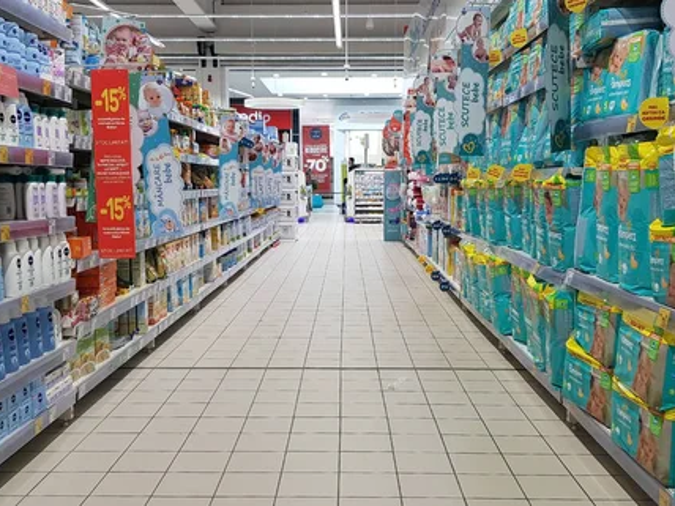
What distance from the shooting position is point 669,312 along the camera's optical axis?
265cm

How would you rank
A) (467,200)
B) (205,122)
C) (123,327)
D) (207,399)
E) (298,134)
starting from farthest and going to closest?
(298,134) → (205,122) → (467,200) → (123,327) → (207,399)

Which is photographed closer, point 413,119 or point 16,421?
point 16,421

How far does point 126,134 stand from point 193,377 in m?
1.74

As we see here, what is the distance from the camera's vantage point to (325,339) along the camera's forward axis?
629cm

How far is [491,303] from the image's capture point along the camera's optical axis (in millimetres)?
5636

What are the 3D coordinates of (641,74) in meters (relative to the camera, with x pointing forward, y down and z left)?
(3.15, -0.78, -1.33)

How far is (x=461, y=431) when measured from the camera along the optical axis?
3934mm

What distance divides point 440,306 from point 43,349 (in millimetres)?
4886

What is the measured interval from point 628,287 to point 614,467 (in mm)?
951

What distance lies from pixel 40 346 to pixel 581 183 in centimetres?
291

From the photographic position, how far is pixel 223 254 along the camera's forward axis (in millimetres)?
9653

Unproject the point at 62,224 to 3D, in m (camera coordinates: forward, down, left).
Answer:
(3.82, -0.15, 1.44)

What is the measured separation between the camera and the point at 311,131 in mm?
32807

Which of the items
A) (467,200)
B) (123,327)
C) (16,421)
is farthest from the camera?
(467,200)

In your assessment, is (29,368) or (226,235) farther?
(226,235)

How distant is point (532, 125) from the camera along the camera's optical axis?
4.75 metres

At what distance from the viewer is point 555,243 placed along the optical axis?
4.02 metres

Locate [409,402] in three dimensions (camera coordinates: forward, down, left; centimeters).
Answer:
(446, 92, -44)

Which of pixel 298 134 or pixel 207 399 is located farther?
pixel 298 134

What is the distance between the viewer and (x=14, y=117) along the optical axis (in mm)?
3355

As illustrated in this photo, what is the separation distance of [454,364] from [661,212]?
9.20 ft

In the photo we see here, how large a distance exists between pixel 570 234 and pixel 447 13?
7.11 metres
